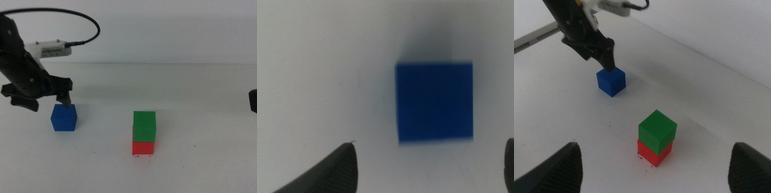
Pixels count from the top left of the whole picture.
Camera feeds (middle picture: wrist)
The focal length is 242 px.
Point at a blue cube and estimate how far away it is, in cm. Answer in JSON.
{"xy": [435, 101], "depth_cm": 16.0}
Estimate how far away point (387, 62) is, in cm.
19.9
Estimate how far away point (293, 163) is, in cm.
19.5
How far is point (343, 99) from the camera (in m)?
0.196
